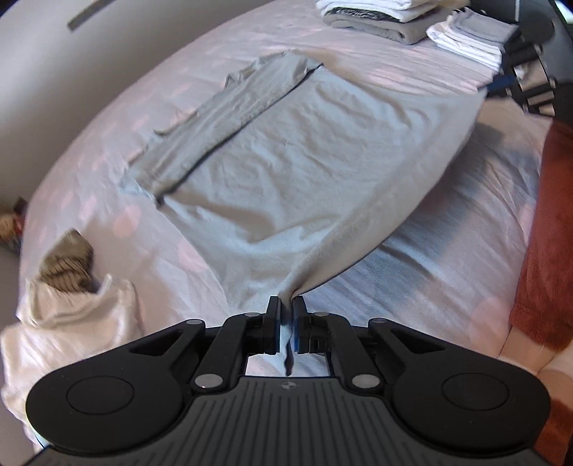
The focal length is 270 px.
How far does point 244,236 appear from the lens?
32.7 centimetres

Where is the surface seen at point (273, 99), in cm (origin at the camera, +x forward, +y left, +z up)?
(45.8, 2.9, 26.5)

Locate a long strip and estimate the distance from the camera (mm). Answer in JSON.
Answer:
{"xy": [229, 118], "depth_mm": 462}

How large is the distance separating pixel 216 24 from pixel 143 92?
1.042m

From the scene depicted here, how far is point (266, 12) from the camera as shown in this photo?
2.851ft

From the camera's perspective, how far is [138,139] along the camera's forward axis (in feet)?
1.786

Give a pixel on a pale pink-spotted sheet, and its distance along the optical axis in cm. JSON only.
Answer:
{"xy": [107, 151], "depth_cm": 59.2}

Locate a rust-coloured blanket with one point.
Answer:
[548,233]

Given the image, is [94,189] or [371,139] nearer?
[371,139]

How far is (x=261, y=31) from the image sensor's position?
708 mm

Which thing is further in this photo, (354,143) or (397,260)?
(354,143)

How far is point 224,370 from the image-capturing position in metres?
0.065

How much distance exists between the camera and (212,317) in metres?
0.289

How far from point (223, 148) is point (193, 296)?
0.251 m

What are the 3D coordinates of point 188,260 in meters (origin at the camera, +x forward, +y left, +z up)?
(0.334, 0.131, -0.029)

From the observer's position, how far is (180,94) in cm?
60.5

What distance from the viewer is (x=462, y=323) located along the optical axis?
21.7 centimetres

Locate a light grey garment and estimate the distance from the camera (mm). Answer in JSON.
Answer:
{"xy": [304, 157], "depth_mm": 359}

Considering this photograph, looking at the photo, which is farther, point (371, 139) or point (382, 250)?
point (371, 139)

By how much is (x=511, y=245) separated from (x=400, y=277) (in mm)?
152

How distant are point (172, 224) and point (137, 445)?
0.374 m
